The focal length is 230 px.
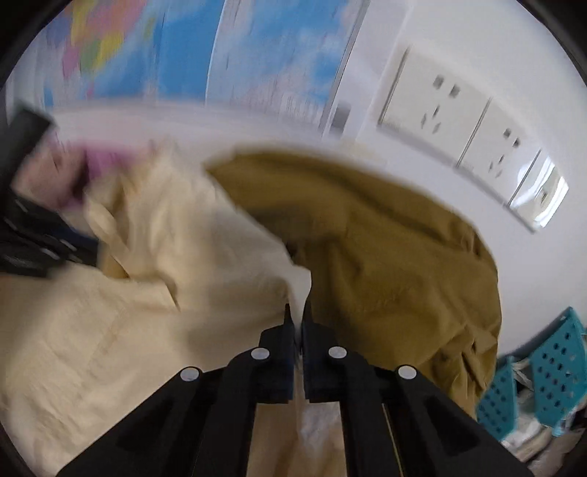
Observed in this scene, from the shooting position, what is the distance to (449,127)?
0.171 metres

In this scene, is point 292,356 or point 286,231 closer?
point 292,356

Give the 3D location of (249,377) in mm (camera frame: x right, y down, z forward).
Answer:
(-14, 40, 64)

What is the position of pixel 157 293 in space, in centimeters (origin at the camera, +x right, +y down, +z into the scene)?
(-9.8, 3.0, 14.1)

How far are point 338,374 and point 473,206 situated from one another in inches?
10.76

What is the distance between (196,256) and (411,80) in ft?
0.835

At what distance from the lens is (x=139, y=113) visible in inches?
8.08

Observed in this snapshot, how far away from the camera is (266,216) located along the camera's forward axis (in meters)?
0.186

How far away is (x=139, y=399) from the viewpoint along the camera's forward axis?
0.106m

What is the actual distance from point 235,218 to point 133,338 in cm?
12.1

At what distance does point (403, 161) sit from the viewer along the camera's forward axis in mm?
204

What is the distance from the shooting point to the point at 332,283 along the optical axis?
17.6 cm

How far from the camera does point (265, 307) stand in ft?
0.455

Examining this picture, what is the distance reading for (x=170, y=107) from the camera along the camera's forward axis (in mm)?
201

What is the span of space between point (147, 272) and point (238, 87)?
20.0cm

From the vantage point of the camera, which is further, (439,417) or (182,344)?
(182,344)

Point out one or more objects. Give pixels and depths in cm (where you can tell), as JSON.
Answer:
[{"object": "map", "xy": [183, 55]}, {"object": "olive garment", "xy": [385, 257], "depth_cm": 18.2}]
